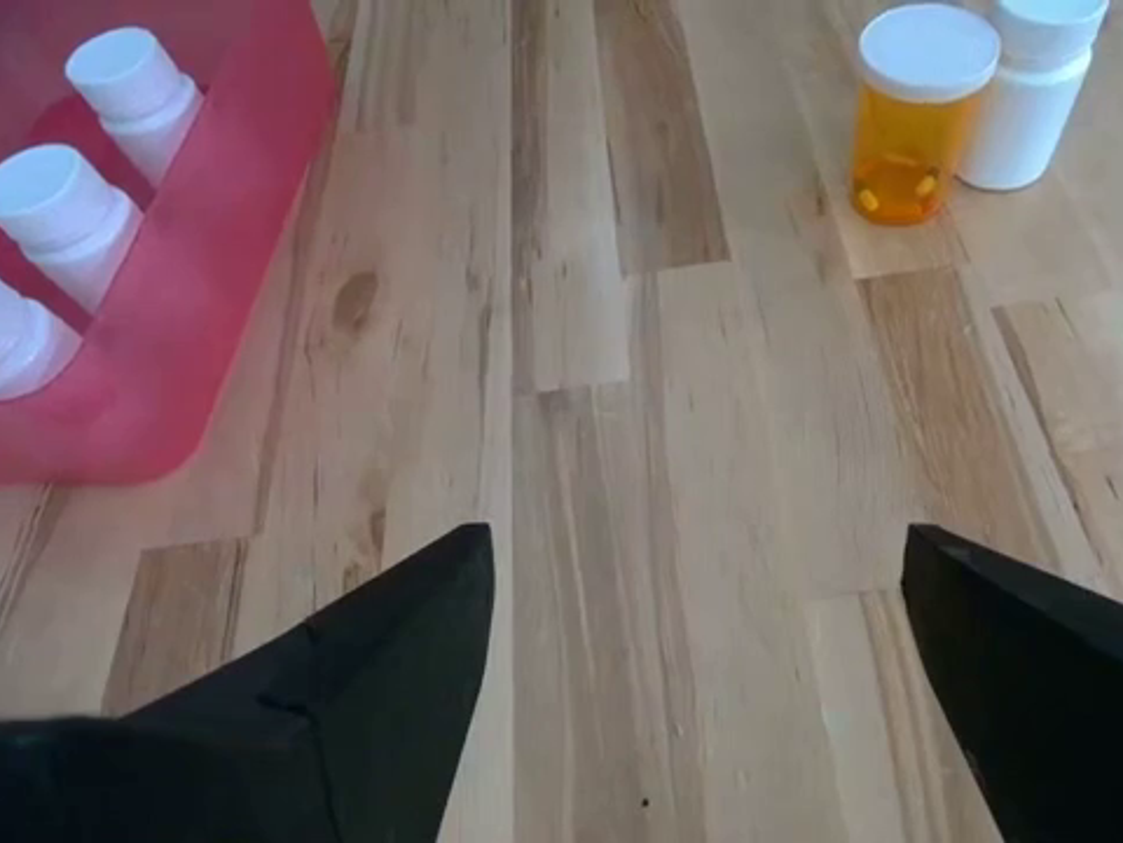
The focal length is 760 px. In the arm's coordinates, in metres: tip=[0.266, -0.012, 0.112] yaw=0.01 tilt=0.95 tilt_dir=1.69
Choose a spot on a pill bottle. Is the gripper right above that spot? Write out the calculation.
Pill bottle: pixel (929, 45)
Going straight down, the gripper lands at: (738, 730)
Offset right in the picture ~ 0.081 m
Offset up in the picture ~ 0.198 m
Picture right, in the arm's axes = (cos(yaw), sin(yaw)) = (cos(0.01), sin(0.01)) = (1.000, 0.010)
Picture up, in the arm's axes = (-sin(yaw), cos(yaw)) = (-0.010, 1.000)
Move = offset right * picture right + offset up * picture up = 0.081 * (1.000, 0.010) + 0.198 * (-0.010, 1.000) = (0.079, 0.199) m
Goal = tip + move = (0.266, -0.012) + (0.079, 0.199) = (0.345, 0.187) m
Distance to move = sqrt(0.079**2 + 0.199**2) = 0.214 m
Lined up (within 0.02 m)? 0.214 >= 0.02, so no
